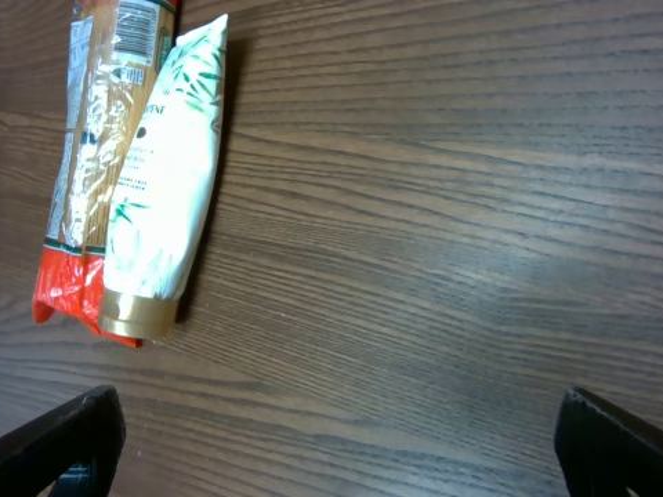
Relative to my fingertips, how far to the side is the tube near <167, 173>? Tell me briefly.
Answer:
Probably 109 mm to the left.
How far must I push the gripper forward so the fingertips line up with the tube near <167, 173>? Tell me briefly.
Answer:
About 206 mm.
